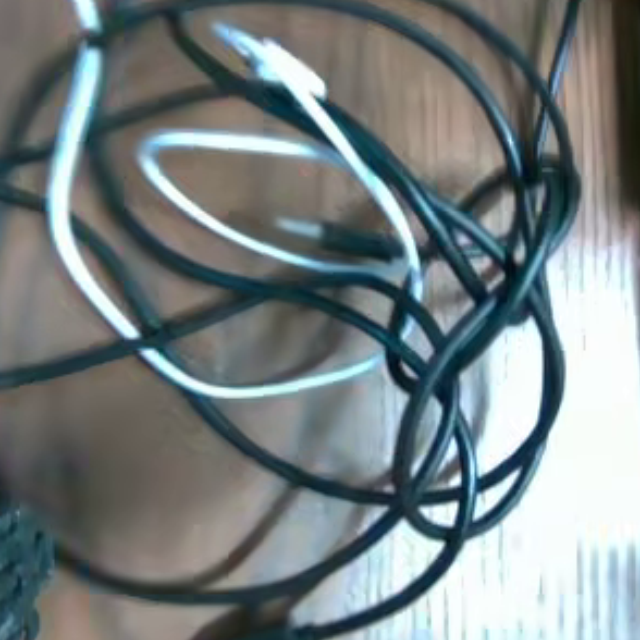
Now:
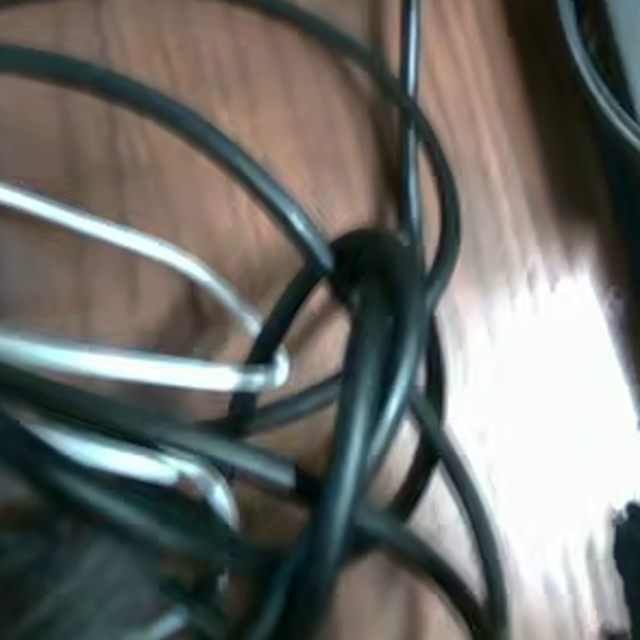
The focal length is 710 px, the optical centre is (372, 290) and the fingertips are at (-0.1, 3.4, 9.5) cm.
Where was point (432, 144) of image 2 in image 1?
[559, 128]
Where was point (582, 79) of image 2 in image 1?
out of view
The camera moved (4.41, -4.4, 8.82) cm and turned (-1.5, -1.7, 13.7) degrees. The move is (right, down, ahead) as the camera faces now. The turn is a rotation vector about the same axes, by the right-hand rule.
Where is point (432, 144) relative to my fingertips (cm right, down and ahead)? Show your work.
Same point in image 1: (559, 128)
Lens distortion: small
Corrected for the turn = (559, 128) rotated by (1.5, 1.7, -13.7) degrees = (536, 64)
Shift in x = 536 − 432 = 104 px
Pixels from centre = 536 − 372 = 164 px
Depth = (focal length × move right − pixels from centre × move ahead) / shift = (710 × 4.41 − 164 × 8.82) / 104 = (3131.1 − 1446.48) / 104 = 1684.62 / 104 = 16.2 cm
Right of the camera = (x − centre x) × depth / focal length = (432 − 372) × 16.2 / 710 = 1.4 cm
Down from the camera = (y − centre y) × depth / focal length = (144 − 290) × 16.2 / 710 = -3.3 cm
Offset = (right, down, depth) − fingertips = (1.4, -3.3, 16.2) − (-0.1, 3.4, 9.5) = (1.5, -6.7, 6.7) cm
Between the fingers? no
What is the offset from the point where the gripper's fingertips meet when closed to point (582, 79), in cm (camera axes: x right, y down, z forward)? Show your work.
Same point in image 1: out of view, so can't triangulate
Depth ≈ 14.8 cm
Right of the camera = (x − centre x) × depth / focal length = (582 − 372) × 14.8 / 710 = 4.4 cm
Down from the camera = (y − centre y) × depth / focal length = (79 − 290) × 14.8 / 710 = -4.4 cm
Offset = (right, down, depth) − fingertips = (4.4, -4.4, 14.8) − (-0.1, 3.4, 9.5) = (4.5, -7.8, 5.3) cm
Between the fingers? no
